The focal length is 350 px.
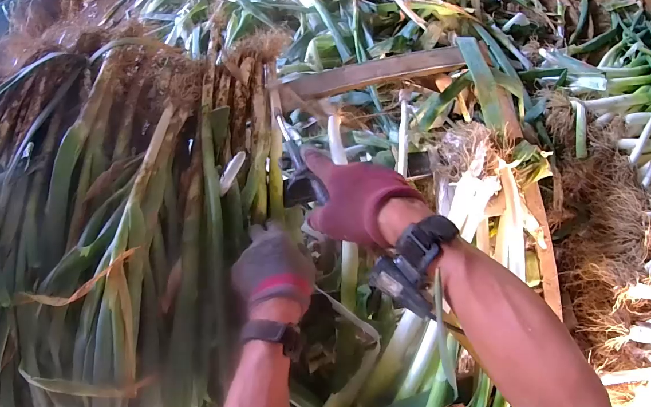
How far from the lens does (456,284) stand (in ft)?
0.837

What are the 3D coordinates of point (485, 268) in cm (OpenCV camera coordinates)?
(12.5, 4.6, 24.8)

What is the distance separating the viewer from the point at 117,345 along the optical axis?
1.007 ft

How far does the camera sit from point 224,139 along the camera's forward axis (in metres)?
0.503

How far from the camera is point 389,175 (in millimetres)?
352

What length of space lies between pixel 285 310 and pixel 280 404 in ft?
0.317

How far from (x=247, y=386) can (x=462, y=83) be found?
0.554 m

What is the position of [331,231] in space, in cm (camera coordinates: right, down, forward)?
(0.6, 2.7, 34.0)

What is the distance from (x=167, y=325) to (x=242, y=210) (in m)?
0.184

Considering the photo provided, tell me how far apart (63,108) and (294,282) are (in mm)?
486

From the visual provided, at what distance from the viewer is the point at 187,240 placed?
0.430 metres

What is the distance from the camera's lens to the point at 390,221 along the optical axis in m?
0.293

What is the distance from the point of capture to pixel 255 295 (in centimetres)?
35.9

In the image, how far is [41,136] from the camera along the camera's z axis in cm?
40.2

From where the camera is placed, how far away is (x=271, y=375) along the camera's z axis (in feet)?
0.951

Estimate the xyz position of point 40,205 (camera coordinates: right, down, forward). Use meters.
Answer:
(-0.376, -0.014, 0.354)

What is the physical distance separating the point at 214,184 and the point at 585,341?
775 millimetres

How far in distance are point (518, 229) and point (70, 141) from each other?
0.609 meters
